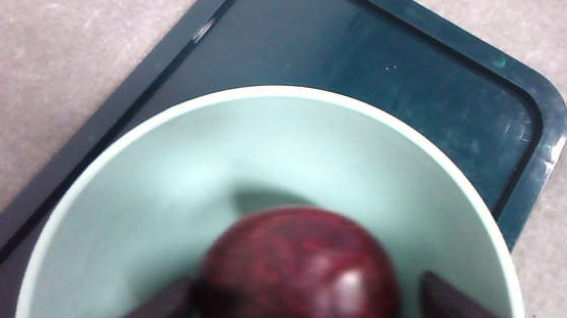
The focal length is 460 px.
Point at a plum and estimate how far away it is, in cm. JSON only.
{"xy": [299, 313], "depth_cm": 10.5}
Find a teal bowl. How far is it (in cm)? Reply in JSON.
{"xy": [179, 184], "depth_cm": 14.7}
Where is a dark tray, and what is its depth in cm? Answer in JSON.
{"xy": [384, 53], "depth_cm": 20.4}
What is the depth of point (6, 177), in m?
0.178
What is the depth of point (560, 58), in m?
0.213
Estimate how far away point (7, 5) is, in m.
0.203
